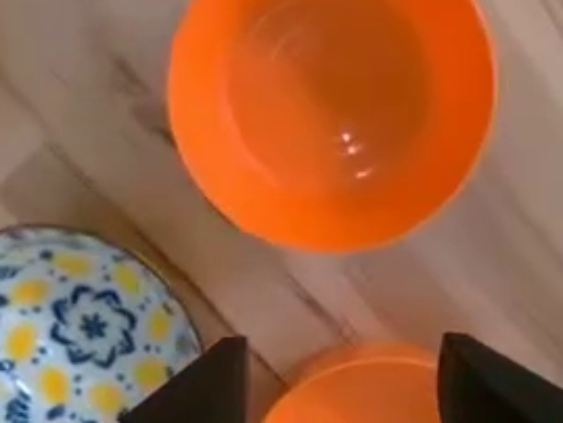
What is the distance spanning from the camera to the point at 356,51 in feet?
0.944

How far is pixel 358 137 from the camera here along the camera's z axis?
296 millimetres

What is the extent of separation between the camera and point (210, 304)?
323mm

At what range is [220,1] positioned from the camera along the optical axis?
0.844 ft

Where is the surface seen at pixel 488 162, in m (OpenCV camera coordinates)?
(0.091, -0.021, 0.299)

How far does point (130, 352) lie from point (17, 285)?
5.9 centimetres

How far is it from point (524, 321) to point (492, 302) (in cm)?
1.8

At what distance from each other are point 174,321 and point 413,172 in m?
0.123

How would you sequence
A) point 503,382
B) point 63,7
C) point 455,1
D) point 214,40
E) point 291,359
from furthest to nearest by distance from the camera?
point 291,359 → point 63,7 → point 214,40 → point 455,1 → point 503,382

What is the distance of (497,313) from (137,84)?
0.194 meters

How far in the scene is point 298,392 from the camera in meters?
0.309

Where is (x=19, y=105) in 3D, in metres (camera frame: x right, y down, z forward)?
(-0.117, -0.047, 0.307)

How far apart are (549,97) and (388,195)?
82 mm

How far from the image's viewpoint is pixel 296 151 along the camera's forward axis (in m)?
0.299

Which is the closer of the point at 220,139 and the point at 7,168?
the point at 220,139

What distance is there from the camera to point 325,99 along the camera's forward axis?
0.293m

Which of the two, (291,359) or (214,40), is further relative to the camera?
(291,359)

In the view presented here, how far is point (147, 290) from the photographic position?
304mm

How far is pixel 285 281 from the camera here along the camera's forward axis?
0.316 m

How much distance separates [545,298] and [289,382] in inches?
4.97

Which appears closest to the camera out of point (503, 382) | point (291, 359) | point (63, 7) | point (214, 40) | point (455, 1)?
point (503, 382)

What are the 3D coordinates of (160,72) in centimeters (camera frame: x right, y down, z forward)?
(-5.3, -6.0, 30.0)

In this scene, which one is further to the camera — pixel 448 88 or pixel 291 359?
pixel 291 359
